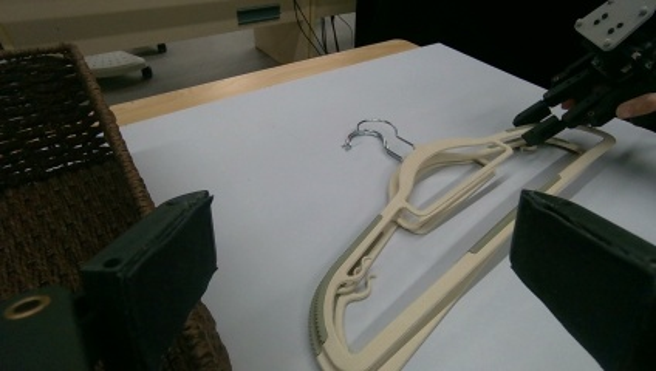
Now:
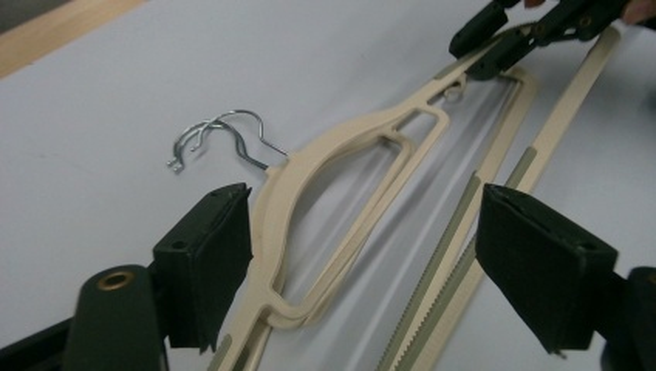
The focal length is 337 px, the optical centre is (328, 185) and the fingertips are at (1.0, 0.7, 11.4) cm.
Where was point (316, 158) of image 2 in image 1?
[435, 152]
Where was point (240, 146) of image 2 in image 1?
[384, 143]
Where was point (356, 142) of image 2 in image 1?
[459, 155]
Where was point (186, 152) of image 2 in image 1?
[353, 142]
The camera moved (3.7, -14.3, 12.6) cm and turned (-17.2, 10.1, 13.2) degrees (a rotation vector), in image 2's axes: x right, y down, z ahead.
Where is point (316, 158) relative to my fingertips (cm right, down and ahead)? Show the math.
Same point in image 1: (435, 152)
Lens distortion: small
Corrected for the turn = (435, 152) rotated by (17.2, -10.1, -13.2) degrees = (356, 29)
Disparity in y = 29 - 158 = -129 px
Pixels from centre = 29 - 185 = -156 px
Depth = (focal length × move down - pixels from centre × move ahead) / disparity = (337 × (-14.3) - (-156) × 12.6) / (-129) = (-4819.1 - (-1965.6)) / (-129) = -2853.5 / (-129) = 22.1 cm
Right of the camera = (x - centre x) × depth / focal length = (316 - 328) × 22.1 / 337 = -0.8 cm
Down from the camera = (y - centre y) × depth / focal length = (158 - 185) × 22.1 / 337 = -1.8 cm
From the fingertips = (right, down, depth) - fingertips = (-0.8, -1.8, 22.1) - (1.0, 0.7, 11.4) = (-1.8, -2.5, 10.7) cm
Would closing now pinch that exact spot? no
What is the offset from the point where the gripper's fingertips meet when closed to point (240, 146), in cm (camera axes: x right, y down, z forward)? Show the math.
Same point in image 1: (384, 143)
Lens distortion: small
Corrected for the turn = (384, 143) rotated by (17.2, -10.1, -13.2) degrees = (302, 29)
Disparity in y = 29 - 146 = -117 px
Pixels from centre = 29 - 185 = -156 px
Depth = (focal length × move down - pixels from centre × move ahead) / disparity = (337 × (-14.3) - (-156) × 12.6) / (-117) = (-4819.1 - (-1965.6)) / (-117) = -2853.5 / (-117) = 24.4 cm
Right of the camera = (x - centre x) × depth / focal length = (240 - 328) × 24.4 / 337 = -6.4 cm
Down from the camera = (y - centre y) × depth / focal length = (146 - 185) × 24.4 / 337 = -2.8 cm
From the fingertips = (right, down, depth) - fingertips = (-6.4, -2.8, 24.4) - (1.0, 0.7, 11.4) = (-7.4, -3.5, 13.0) cm
Would closing now pinch that exact spot? no
